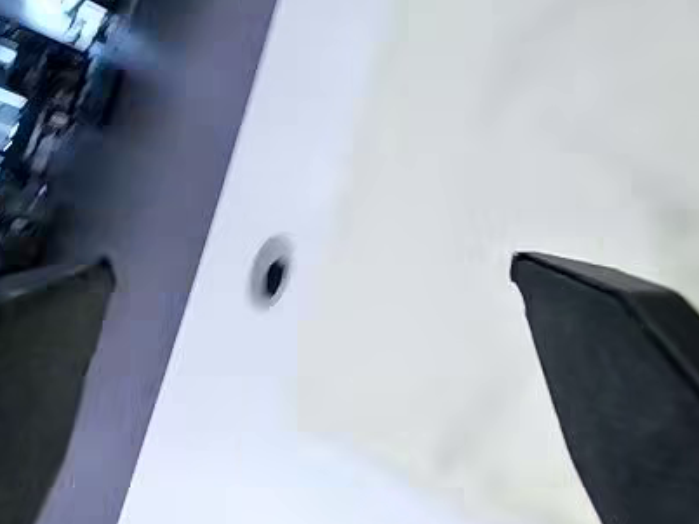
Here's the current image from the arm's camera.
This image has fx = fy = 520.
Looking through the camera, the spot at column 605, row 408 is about 7.3 centimeters away.
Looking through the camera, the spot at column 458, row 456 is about 23.0 centimeters away.
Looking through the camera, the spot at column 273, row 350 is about 37.4 centimeters away.
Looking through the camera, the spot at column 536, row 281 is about 9.1 centimeters away.
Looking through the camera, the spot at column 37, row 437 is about 7.3 centimeters away.
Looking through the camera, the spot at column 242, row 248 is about 46.3 centimeters away.
